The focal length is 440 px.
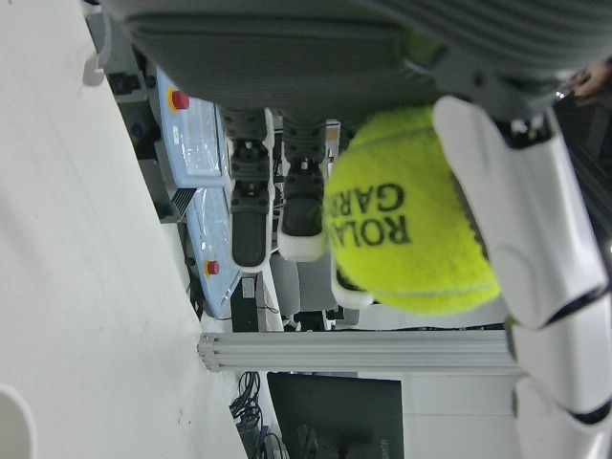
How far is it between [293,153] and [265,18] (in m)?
0.105

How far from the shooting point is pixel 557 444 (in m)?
0.081

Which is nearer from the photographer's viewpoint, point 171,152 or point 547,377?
point 547,377

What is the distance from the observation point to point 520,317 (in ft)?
0.261

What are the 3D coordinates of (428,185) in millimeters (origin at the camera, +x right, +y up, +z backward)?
(28, 10, -103)

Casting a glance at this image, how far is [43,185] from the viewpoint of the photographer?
36.7 cm

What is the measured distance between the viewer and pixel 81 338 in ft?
1.324

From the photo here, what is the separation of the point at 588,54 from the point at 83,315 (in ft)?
1.433

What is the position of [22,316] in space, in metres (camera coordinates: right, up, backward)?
(-0.219, -0.069, -0.338)

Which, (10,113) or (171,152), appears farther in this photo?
(171,152)

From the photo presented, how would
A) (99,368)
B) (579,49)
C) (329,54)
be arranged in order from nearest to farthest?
(579,49)
(329,54)
(99,368)

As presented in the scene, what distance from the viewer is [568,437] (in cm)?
7.9

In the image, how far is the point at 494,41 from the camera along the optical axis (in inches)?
2.46

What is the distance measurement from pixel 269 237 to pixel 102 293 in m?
0.301

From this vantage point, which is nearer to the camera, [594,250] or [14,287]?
[594,250]

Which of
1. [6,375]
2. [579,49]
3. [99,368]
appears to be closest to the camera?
[579,49]

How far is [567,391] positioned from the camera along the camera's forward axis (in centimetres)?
7.6

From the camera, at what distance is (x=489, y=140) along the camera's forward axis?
0.076 m

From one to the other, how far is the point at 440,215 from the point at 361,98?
0.106ft

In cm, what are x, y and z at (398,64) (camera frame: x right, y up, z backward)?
(1.7, 3.1, -8.3)

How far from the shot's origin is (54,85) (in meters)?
0.382

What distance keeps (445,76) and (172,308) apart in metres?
0.563
